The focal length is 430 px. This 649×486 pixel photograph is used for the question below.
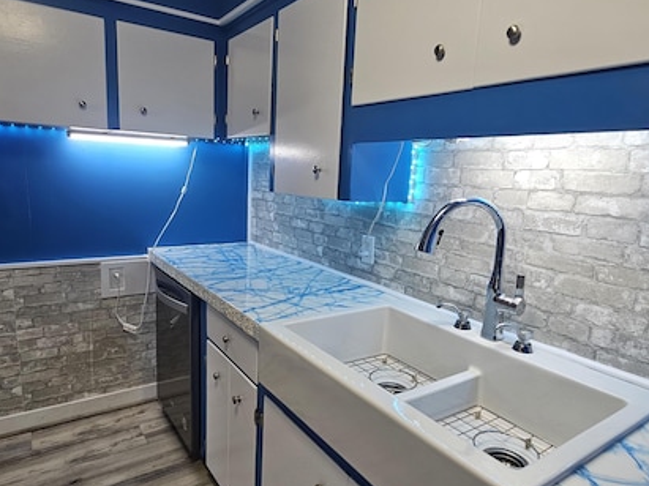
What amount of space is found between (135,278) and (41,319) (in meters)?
0.51

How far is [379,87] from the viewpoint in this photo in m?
1.38

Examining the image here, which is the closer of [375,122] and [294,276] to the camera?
[375,122]

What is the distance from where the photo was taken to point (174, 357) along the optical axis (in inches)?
85.7

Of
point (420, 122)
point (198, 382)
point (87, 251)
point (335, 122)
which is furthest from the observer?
point (87, 251)

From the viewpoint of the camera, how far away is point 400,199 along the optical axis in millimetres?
1679

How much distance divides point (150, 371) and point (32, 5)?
1992mm

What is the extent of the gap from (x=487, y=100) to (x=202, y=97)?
1.78 m

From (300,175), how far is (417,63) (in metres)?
0.72

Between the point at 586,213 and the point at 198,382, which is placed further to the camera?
the point at 198,382

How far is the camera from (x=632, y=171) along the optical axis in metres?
1.08

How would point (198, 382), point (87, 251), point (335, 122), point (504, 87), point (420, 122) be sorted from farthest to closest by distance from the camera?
1. point (87, 251)
2. point (198, 382)
3. point (335, 122)
4. point (420, 122)
5. point (504, 87)

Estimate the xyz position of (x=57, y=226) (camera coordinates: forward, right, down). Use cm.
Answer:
(231, -143, -8)

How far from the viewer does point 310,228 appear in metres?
2.28

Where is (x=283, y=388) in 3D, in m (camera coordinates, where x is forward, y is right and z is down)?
(1.26, -0.12, 0.43)

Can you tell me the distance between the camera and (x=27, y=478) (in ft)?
6.44

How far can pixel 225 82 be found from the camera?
2470 millimetres

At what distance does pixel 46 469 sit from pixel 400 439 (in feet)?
6.61

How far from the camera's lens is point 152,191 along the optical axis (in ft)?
8.34

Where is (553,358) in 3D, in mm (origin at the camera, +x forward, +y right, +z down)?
(1177, 627, 320)

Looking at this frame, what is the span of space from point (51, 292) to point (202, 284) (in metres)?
1.10

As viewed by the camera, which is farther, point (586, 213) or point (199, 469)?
point (199, 469)

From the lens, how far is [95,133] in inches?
89.4
